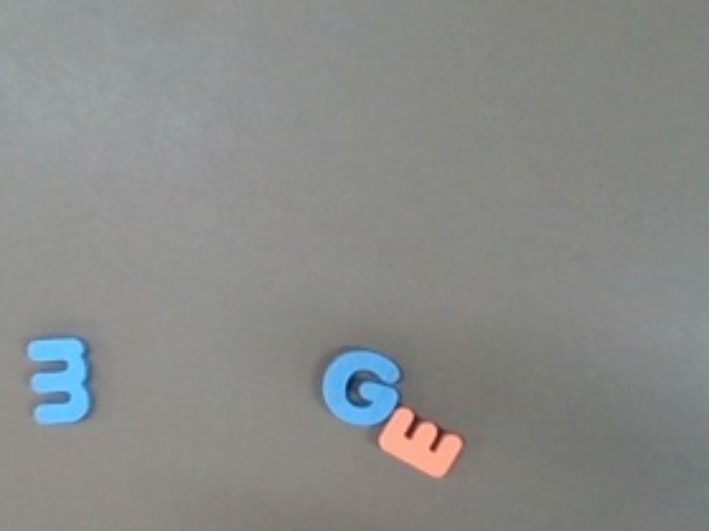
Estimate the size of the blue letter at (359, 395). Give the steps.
True span ~ 3.2 cm
Edges: (357, 425), (364, 352)
Span in the image = sqrt((364 - 357)**2 + (425 - 352)**2) = 73 px
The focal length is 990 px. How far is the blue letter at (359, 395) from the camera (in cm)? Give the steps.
Distance = focal length * true span / span in the image = 990 * 3.2 / 73 = 43.4 cm
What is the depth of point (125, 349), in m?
0.430
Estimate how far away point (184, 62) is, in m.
0.409
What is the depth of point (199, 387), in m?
0.430
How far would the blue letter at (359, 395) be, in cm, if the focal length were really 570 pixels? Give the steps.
Distance = focal length * true span / span in the image = 570 * 3.2 / 73 = 25.0 cm
